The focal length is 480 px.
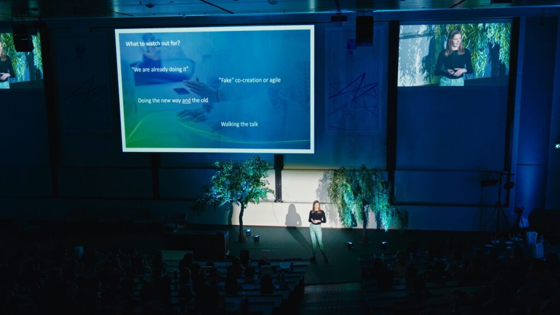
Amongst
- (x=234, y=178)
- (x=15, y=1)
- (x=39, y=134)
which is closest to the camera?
(x=15, y=1)

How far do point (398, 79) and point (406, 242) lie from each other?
13.4 feet

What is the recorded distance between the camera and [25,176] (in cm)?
1418

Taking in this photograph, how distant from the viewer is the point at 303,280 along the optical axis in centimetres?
883

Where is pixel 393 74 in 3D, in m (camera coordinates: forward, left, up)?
(12.21, -2.86, 2.10)

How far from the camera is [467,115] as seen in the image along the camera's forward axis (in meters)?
12.2

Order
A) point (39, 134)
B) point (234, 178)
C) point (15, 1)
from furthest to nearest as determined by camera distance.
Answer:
point (39, 134) > point (234, 178) > point (15, 1)

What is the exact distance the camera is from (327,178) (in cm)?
1280

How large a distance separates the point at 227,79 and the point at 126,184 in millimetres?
4285

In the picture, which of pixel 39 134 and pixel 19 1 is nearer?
pixel 19 1

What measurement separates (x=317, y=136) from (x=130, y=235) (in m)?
5.60

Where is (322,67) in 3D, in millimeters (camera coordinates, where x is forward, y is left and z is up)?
(12516, -1096, 2326)

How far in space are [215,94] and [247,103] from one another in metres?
0.85

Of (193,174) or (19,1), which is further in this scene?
(193,174)

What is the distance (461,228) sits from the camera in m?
12.4

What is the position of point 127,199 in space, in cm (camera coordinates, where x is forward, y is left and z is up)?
(1373, 434, -119)

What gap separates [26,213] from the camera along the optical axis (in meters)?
14.2

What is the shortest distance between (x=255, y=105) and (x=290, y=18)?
246 centimetres

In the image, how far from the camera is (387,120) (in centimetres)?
1241

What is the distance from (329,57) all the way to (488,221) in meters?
5.81

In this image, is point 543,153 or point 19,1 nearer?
point 19,1

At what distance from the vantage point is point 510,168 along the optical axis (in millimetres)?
12125

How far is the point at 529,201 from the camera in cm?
1245
